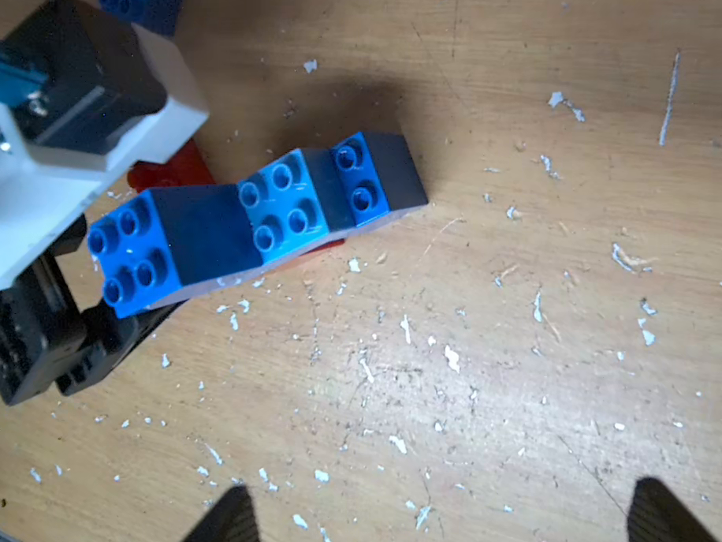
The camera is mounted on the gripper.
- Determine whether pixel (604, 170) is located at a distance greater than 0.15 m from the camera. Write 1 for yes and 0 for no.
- 1
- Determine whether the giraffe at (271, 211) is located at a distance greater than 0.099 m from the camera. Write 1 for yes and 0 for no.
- 1
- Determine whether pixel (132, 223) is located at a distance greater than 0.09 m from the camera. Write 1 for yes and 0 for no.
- 1
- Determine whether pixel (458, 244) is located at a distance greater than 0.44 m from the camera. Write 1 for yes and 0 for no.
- 0
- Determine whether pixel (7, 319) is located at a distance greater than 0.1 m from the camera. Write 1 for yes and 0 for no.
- 1
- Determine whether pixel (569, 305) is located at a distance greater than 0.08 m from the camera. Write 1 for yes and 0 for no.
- 1
